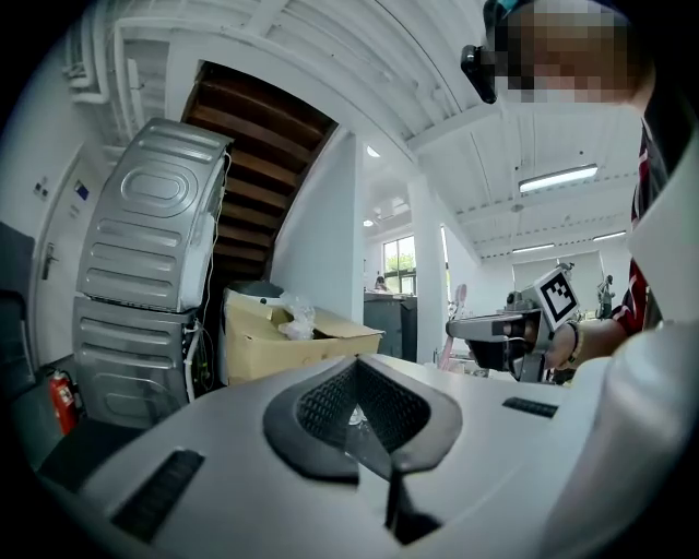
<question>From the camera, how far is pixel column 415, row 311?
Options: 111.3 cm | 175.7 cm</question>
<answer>175.7 cm</answer>
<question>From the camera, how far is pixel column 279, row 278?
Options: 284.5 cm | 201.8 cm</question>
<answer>201.8 cm</answer>
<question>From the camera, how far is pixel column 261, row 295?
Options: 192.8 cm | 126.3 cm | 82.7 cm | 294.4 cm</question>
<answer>126.3 cm</answer>
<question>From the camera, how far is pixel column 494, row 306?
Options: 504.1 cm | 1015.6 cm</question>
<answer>504.1 cm</answer>
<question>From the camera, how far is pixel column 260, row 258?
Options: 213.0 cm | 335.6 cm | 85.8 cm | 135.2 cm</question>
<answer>213.0 cm</answer>
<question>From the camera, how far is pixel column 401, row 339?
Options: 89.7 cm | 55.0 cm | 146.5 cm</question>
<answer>146.5 cm</answer>
